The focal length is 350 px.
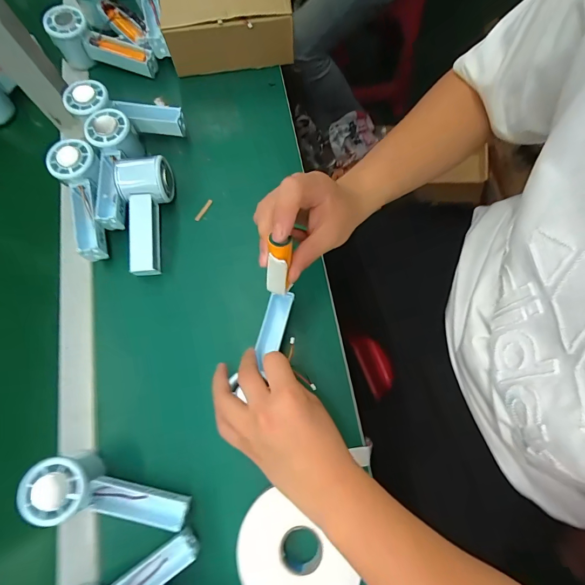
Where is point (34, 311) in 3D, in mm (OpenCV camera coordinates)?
(-512, 37, 693)

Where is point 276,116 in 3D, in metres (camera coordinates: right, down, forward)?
(-0.024, -0.262, 0.519)

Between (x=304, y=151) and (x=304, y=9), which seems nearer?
(x=304, y=9)

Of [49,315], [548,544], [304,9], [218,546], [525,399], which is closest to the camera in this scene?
[525,399]

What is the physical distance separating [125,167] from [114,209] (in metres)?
0.06

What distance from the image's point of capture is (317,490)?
0.28 metres

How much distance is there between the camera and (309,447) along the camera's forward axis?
0.941 ft

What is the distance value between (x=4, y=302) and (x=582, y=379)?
0.86m

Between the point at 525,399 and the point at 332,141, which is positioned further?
the point at 332,141

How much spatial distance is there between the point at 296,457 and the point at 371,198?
0.894 feet

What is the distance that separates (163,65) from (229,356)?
0.46 metres

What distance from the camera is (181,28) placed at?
1.540 ft

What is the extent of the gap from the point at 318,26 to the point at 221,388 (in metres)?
1.00

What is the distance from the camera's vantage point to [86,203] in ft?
1.51

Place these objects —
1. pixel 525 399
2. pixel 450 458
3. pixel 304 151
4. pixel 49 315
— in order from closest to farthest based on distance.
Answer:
pixel 525 399
pixel 450 458
pixel 49 315
pixel 304 151

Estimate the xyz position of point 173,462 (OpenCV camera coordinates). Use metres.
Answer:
(-0.141, 0.201, 0.414)

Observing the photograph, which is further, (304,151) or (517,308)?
(304,151)

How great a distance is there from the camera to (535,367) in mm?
312

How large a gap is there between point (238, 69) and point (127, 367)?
46.8 centimetres

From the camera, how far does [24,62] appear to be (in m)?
0.41

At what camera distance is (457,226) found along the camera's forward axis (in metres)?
0.67

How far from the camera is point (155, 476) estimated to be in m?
0.40

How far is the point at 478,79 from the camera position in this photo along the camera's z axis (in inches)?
14.27
